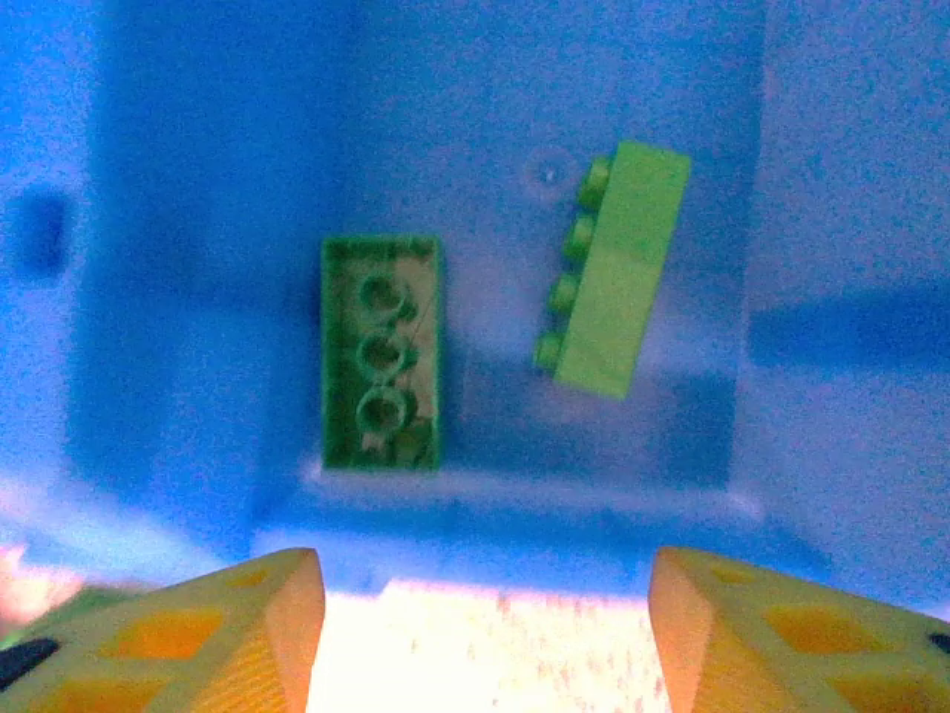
Operator: In 3D, how far are the fingertips from the green lego seen at column 631, row 192? Use centimeters. No need to be exact. Number only.
Robot: 10
